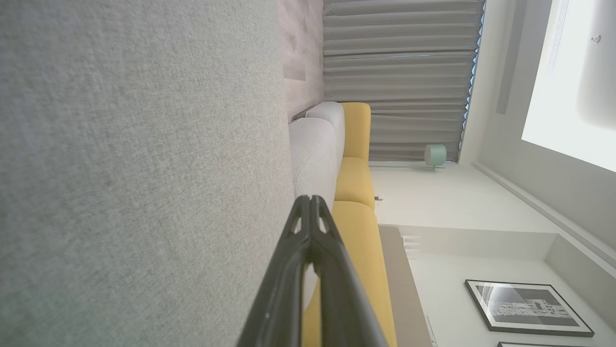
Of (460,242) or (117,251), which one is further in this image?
(460,242)

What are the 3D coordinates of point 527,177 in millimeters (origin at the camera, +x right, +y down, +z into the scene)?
(2368, -71, 2455)

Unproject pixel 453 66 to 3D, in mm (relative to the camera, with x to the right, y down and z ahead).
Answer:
(1945, -1578, 3094)

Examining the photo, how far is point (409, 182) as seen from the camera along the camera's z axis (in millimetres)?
2884

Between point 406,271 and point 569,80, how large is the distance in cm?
235.7

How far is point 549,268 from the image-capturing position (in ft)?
5.826

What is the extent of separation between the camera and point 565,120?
6.620ft

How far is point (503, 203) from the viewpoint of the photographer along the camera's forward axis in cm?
231.8

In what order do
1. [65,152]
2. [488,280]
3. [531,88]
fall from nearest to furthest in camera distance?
[65,152]
[488,280]
[531,88]

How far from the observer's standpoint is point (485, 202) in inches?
92.50

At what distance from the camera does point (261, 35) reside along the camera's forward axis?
10.40 inches

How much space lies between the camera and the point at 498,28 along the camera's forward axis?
9.249 ft

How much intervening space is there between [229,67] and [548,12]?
3.534 metres

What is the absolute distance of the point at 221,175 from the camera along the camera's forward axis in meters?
0.186

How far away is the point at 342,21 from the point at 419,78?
1.311m

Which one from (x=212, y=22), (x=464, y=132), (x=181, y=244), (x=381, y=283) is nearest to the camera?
(x=181, y=244)

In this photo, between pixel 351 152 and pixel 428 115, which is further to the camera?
pixel 428 115

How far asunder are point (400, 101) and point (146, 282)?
375.6cm

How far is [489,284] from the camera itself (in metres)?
1.635

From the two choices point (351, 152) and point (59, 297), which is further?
point (351, 152)

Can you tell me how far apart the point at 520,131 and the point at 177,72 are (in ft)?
11.568

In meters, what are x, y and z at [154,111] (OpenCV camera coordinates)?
(-0.083, -0.039, 0.126)

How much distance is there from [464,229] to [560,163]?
3.880ft
